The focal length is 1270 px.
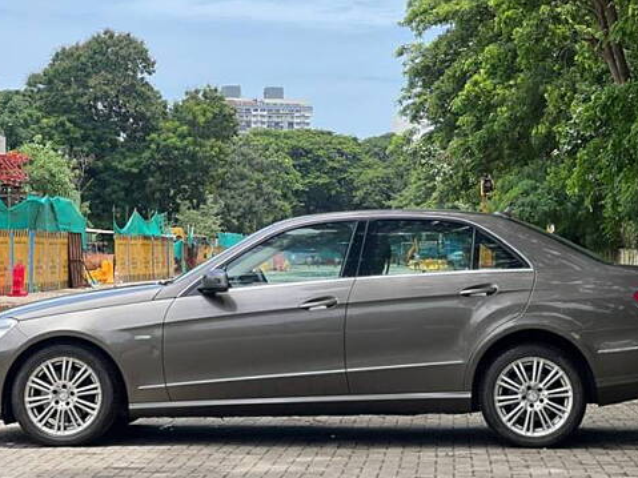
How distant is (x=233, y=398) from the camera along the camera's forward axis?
9.28 m

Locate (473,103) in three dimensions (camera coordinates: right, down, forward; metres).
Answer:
(4.51, -3.97, 36.92)

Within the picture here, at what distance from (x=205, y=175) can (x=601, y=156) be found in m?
62.2

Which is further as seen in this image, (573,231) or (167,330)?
(573,231)

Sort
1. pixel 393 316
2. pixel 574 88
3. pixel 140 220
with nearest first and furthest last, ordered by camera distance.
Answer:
pixel 393 316 < pixel 574 88 < pixel 140 220

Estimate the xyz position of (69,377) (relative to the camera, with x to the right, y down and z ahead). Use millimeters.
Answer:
(-1833, 1019, 9412)

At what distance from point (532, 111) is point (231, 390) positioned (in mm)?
26068

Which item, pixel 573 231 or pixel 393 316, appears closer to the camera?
pixel 393 316

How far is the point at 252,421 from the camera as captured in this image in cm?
1099

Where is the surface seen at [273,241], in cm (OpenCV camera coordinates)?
(-34, 2, 954)

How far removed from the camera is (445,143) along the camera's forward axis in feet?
138

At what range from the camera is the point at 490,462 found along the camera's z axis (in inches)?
341

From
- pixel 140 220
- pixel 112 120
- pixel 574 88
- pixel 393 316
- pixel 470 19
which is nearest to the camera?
pixel 393 316

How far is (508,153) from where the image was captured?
122 feet

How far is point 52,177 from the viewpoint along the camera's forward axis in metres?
62.1

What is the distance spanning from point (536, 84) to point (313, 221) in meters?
24.6

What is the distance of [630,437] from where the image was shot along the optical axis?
32.3 feet

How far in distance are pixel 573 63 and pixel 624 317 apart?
960 inches

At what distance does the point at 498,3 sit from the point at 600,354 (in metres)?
18.7

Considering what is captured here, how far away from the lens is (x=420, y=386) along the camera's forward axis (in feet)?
30.0

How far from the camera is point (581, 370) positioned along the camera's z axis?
30.1 ft

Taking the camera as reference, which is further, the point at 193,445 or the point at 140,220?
the point at 140,220

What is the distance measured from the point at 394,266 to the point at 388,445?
1363 millimetres
